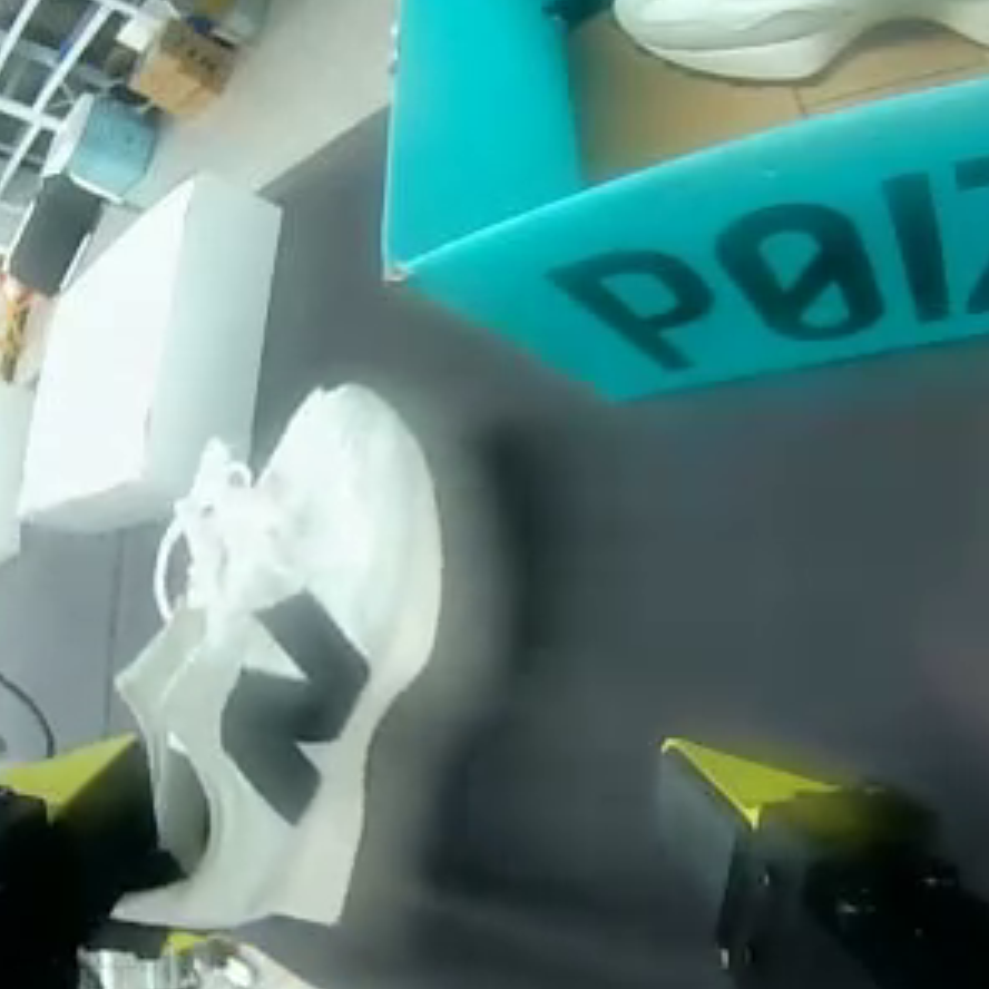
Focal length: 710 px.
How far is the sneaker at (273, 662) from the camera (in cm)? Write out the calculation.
Actual size ≈ 11.1 cm
Endpoints: (166, 627), (391, 702)
Apparent size = √((391 - 166)² + (702 - 627)²) = 237 px
Distance = focal length · actual size / apparent size = 710 · 11.1 / 237 = 33.3 cm
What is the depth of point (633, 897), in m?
0.289
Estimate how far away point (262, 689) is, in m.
0.297
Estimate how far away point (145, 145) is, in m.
3.237
